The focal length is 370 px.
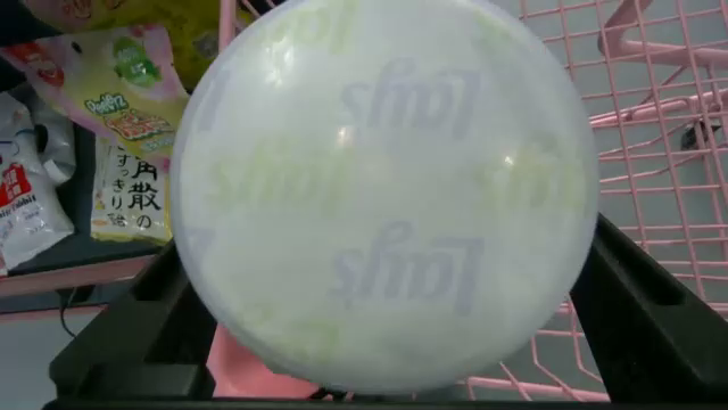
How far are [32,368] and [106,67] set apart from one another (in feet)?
4.254

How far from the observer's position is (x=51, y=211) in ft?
1.631

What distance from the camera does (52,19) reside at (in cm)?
31.8

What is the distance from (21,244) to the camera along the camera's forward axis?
51.6cm

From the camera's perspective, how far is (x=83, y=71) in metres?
0.283

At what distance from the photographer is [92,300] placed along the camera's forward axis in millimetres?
1022

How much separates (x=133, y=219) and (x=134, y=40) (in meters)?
0.269

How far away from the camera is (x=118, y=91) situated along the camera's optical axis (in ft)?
0.927

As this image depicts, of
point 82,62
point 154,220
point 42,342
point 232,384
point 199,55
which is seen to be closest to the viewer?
point 232,384

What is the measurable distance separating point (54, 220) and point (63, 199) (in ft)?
0.132

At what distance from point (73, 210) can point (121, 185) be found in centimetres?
12.3

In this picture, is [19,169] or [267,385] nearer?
[267,385]

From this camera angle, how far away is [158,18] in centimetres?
31.8

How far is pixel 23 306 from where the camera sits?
1.097 m

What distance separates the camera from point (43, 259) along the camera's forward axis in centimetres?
51.5

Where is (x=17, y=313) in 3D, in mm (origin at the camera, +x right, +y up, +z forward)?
(-1013, -315, 1100)

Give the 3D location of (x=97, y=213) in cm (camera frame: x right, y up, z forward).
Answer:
(-33.0, -0.9, 46.5)

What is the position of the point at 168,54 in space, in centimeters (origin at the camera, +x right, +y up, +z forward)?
(-12.7, 10.1, 24.5)

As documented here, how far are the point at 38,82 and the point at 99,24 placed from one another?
70 mm

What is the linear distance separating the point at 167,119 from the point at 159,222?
19.6cm

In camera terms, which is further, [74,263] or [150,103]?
[74,263]

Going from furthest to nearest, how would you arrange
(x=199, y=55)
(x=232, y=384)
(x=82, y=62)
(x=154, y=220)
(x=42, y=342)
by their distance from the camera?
(x=42, y=342) → (x=154, y=220) → (x=199, y=55) → (x=82, y=62) → (x=232, y=384)
